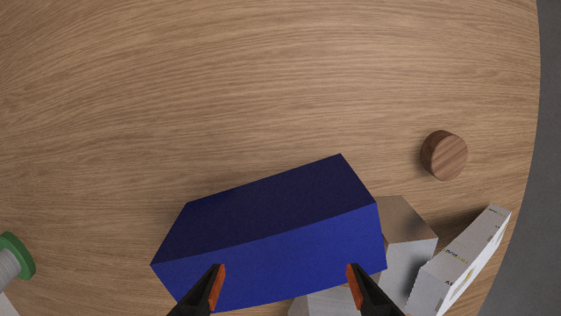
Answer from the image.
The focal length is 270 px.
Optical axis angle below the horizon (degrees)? 71 degrees
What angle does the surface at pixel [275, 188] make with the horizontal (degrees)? 90 degrees
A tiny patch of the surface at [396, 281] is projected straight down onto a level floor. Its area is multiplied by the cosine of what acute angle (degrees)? 0 degrees
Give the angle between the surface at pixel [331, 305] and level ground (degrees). 90 degrees
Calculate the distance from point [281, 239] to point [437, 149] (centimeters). 16 cm
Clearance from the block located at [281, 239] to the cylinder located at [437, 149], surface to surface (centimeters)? 8 cm
